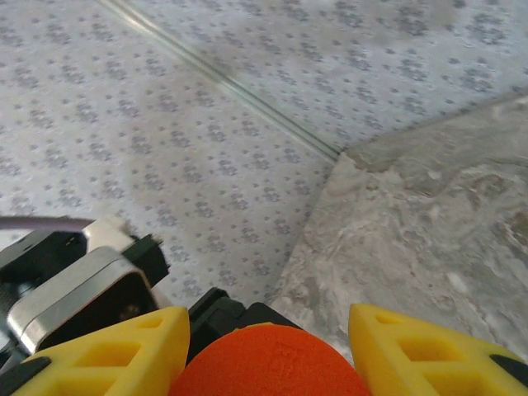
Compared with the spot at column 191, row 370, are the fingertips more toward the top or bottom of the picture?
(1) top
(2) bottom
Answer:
1
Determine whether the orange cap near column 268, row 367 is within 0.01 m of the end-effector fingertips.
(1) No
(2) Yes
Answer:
1
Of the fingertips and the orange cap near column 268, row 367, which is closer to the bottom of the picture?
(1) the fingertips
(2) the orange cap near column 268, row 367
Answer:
2
